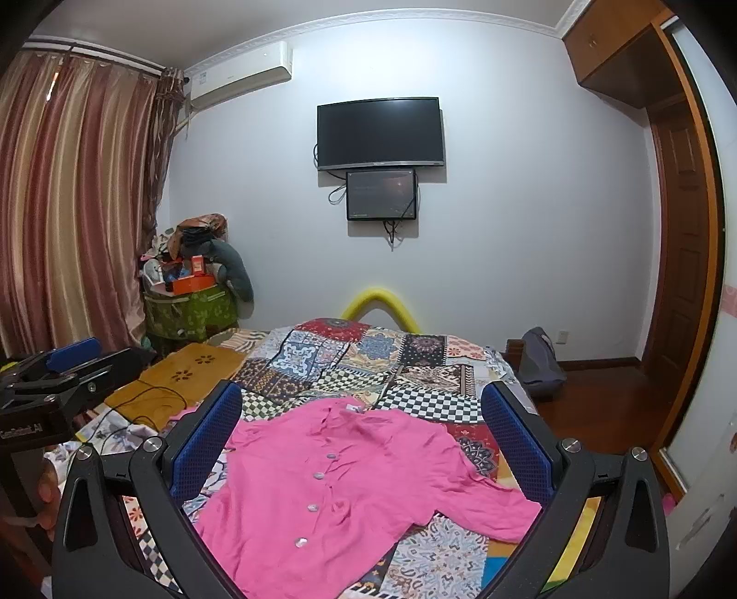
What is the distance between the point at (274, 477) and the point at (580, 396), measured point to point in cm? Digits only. 179
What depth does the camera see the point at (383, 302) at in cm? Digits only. 174
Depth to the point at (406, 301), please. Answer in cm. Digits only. 173
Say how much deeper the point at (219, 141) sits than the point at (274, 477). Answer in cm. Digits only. 133
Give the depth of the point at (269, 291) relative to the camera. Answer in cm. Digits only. 189
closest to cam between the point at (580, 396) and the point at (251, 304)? point at (580, 396)
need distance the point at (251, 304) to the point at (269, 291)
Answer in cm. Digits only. 19
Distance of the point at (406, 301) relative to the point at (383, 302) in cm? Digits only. 15
